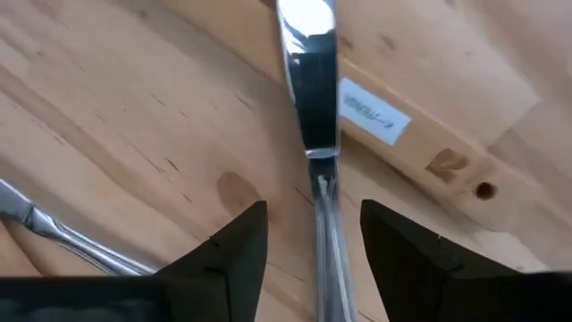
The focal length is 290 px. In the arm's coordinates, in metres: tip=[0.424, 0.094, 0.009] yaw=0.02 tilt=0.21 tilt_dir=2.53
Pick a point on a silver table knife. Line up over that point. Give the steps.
Silver table knife: at (313, 133)
Where the gripper would land: (320, 200)
Offset right in the picture ~ -0.002 m
Offset up in the picture ~ 0.028 m
Picture right, in the arm's axes = (cos(yaw), sin(yaw)) = (cos(0.02), sin(0.02)) = (1.000, 0.020)
Picture up, in the arm's axes = (-sin(yaw), cos(yaw)) = (-0.020, 1.000)
Move = offset right * picture right + offset up * picture up = -0.002 * (1.000, 0.020) + 0.028 * (-0.020, 1.000) = (-0.003, 0.028) m
Target = tip + move = (0.424, 0.094) + (-0.003, 0.028) = (0.421, 0.122) m
Length of the move = sqrt((-0.003)**2 + 0.028**2) = 0.028 m
Lined up already (within 0.02 m)? 0.028 >= 0.02, so no
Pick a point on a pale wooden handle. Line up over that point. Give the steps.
Pale wooden handle: at (420, 133)
Where the gripper would land: (320, 200)
Offset right in the picture ~ 0.037 m
Offset up in the picture ~ 0.028 m
Picture right, in the arm's axes = (cos(yaw), sin(yaw)) = (cos(0.02), sin(0.02)) = (1.000, 0.020)
Picture up, in the arm's axes = (-sin(yaw), cos(yaw)) = (-0.020, 1.000)
Move = offset right * picture right + offset up * picture up = 0.037 * (1.000, 0.020) + 0.028 * (-0.020, 1.000) = (0.036, 0.029) m
Target = tip + move = (0.424, 0.094) + (0.036, 0.029) = (0.460, 0.123) m
Length of the move = sqrt(0.036**2 + 0.029**2) = 0.046 m
Lined up already (within 0.02 m)? 0.046 >= 0.02, so no
